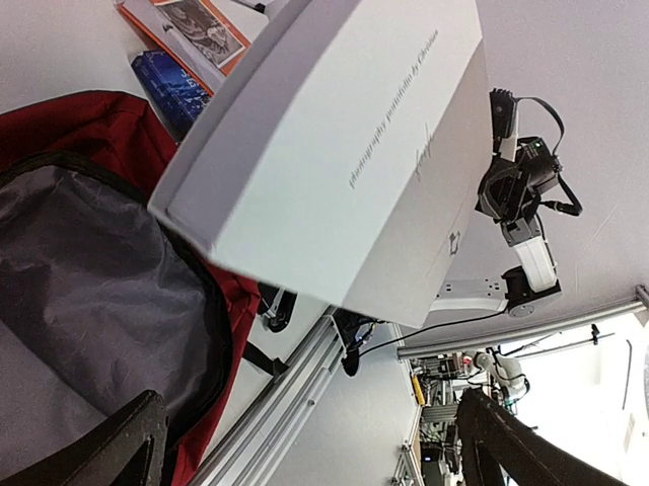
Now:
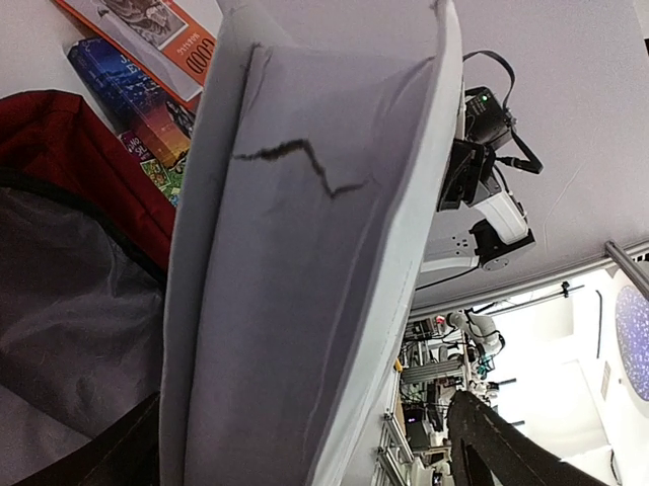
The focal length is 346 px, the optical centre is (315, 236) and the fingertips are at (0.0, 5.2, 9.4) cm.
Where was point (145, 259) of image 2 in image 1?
[192, 258]
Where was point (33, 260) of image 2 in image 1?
[89, 241]
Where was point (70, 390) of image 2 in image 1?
[104, 369]
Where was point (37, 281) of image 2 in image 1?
[89, 261]
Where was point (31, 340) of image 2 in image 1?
[76, 315]
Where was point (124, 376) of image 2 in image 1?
[158, 364]
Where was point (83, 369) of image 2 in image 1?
[120, 351]
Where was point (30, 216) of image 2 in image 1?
[91, 201]
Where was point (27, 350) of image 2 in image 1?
[70, 324]
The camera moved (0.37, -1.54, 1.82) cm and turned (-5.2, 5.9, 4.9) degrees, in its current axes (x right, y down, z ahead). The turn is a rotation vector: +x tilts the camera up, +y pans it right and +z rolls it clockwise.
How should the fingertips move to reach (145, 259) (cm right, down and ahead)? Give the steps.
In image 1: (192, 258)
Lens distortion: large, but it mostly cancels out here
Corrected for the turn = (192, 258) rotated by (5.2, -5.9, -4.9) degrees = (152, 239)
Parallax in y = 239 - 259 = -20 px
Pixels from centre = 239 - 236 = 3 px
Depth = (focal length * move down - pixels from centre * move ahead) / parallax = (346 * (-1.54) - 3 * 1.82) / (-20) = (-532.84 - 5.46) / (-20) = -538.3 / (-20) = 26.9 cm
Right of the camera ~ -14.4 cm
Down from the camera ~ 2.0 cm
From the fingertips = (right, down, depth) - fingertips = (-14.4, 2.0, 26.9) - (0.0, 5.2, 9.4) = (-14.4, -3.2, 17.5) cm
Would the fingertips close on that exact spot? no
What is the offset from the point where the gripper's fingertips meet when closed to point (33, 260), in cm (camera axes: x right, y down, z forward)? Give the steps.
In image 1: (89, 241)
Lens distortion: too large to triangulate
Depth by eye ~ 17.3 cm
Right of the camera ~ -18.4 cm
Down from the camera ~ 1.6 cm
From the fingertips = (right, down, depth) - fingertips = (-18.4, 1.6, 17.3) - (0.0, 5.2, 9.4) = (-18.4, -3.6, 7.9) cm
Would the fingertips close on that exact spot? no
